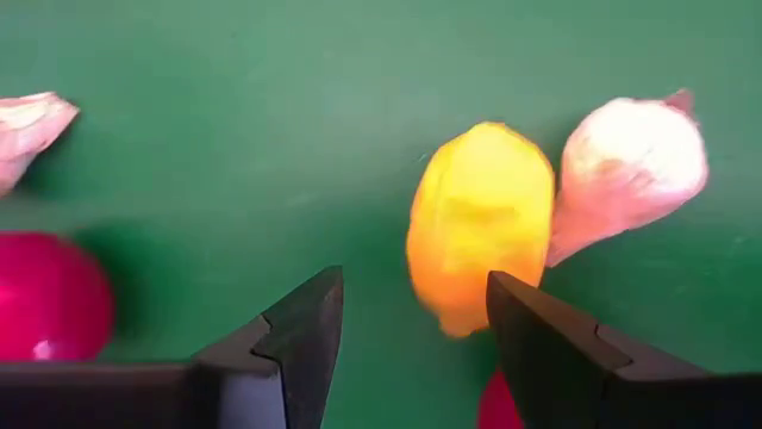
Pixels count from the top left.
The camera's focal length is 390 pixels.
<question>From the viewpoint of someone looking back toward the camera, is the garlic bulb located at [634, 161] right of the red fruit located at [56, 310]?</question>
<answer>no</answer>
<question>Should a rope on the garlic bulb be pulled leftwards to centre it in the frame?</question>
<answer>yes</answer>
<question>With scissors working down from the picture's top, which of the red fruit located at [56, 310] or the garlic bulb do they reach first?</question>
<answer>the garlic bulb</answer>
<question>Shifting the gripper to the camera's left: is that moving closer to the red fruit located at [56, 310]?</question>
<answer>yes</answer>
